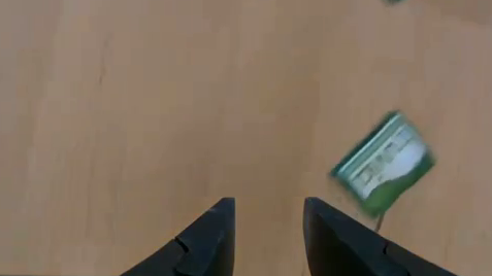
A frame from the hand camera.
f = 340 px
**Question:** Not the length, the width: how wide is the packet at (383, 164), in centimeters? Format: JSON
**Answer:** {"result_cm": 5.3}

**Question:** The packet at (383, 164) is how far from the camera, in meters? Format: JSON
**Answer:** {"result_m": 0.192}

